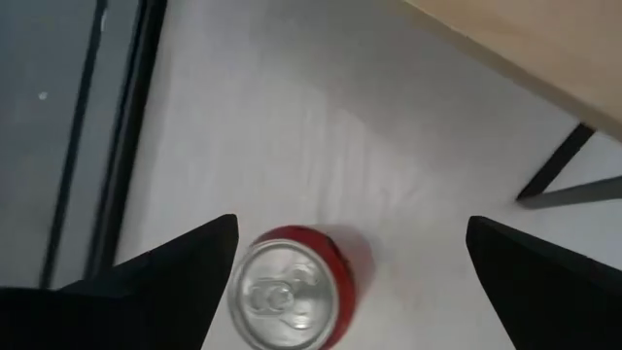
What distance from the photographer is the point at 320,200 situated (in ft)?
0.883

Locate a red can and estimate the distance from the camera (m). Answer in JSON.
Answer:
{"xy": [293, 291], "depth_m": 0.142}

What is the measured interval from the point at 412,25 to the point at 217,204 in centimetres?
23.6

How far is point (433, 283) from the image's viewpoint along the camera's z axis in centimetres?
23.7

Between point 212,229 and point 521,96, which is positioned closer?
point 212,229

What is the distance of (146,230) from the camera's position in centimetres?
31.2

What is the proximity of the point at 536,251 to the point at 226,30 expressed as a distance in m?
0.327

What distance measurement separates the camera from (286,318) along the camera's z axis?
5.58 inches

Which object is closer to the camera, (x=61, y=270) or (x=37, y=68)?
(x=61, y=270)

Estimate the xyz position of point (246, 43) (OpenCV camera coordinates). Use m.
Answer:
(-0.067, -0.133, 0.310)

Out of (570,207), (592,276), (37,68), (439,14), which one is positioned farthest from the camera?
(37,68)

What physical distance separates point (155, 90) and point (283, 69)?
0.144 m

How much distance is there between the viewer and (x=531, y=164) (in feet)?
0.757

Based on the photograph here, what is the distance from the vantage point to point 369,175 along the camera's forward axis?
10.27 inches

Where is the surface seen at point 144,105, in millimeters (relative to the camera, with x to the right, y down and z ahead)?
(-179, -77, 330)

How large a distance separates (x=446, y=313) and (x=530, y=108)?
16.7 cm

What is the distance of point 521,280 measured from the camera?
79 mm

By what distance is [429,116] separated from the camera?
255mm
